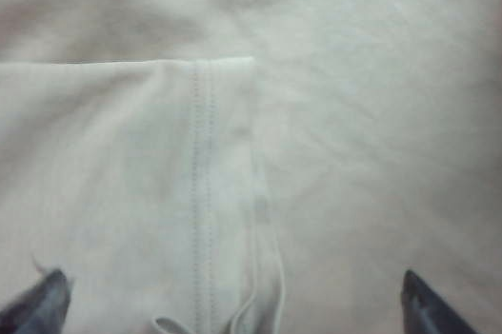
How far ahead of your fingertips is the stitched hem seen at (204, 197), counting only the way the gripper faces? Measured along the approach axis, the fingertips are short of the stitched hem seen at (204, 197) by 2.8in.
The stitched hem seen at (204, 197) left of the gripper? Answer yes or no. yes
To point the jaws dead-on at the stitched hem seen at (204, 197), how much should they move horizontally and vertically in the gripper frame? Aligning the claw with the stitched hem seen at (204, 197) in gripper coordinates takes 0.8in to the left and 1.4in down.
